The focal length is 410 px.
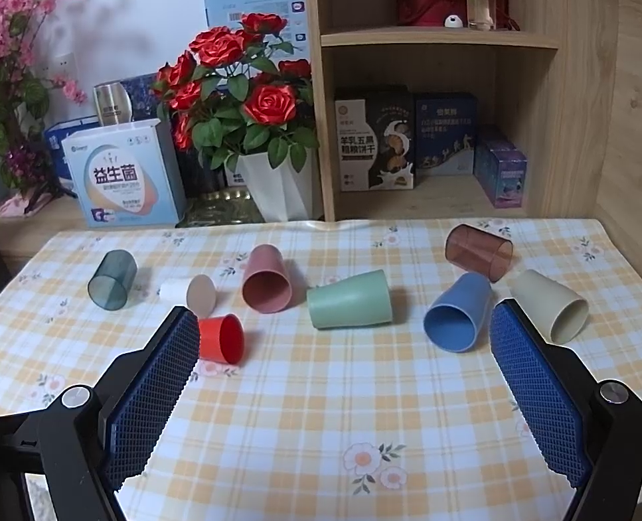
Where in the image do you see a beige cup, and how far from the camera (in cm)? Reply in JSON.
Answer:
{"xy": [551, 305], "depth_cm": 44.9}

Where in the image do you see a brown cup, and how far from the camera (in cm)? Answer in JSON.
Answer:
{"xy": [479, 252], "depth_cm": 58.1}

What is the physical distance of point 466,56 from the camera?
853 millimetres

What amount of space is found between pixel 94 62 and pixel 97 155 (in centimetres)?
38.9

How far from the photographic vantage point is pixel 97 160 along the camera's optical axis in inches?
31.91

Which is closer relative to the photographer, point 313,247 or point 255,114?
point 255,114

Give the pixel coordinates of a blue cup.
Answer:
(458, 313)

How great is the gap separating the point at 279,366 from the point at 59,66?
112.0 cm

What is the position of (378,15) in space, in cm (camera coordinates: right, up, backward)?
(12.8, 55.9, -81.6)

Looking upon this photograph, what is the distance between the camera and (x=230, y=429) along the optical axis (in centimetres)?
42.5

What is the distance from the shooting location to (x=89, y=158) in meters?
0.808

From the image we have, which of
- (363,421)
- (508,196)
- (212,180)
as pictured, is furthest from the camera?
(212,180)

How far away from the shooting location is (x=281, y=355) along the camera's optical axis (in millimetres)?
516

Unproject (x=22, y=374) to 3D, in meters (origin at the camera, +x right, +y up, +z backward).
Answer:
(-0.445, -0.188, -0.481)

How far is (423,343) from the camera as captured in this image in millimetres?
509

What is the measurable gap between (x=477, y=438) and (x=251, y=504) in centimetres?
23.7

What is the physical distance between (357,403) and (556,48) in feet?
2.067

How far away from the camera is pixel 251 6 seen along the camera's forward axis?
780 millimetres

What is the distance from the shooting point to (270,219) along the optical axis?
2.631 ft

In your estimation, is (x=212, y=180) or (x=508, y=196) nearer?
(x=508, y=196)
